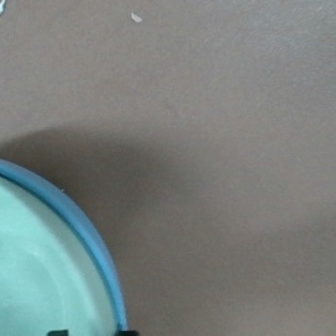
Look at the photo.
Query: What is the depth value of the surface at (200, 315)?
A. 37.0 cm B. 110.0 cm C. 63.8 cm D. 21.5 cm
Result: D. 21.5 cm
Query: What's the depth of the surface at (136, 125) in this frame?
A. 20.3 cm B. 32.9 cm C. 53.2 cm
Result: A. 20.3 cm
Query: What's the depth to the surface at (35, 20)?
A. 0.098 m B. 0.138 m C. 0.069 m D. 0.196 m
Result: D. 0.196 m
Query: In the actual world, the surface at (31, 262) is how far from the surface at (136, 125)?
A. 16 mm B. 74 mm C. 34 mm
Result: B. 74 mm
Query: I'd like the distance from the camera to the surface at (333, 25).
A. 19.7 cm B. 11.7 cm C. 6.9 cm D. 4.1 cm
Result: A. 19.7 cm
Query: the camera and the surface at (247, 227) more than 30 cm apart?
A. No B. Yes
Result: A. No
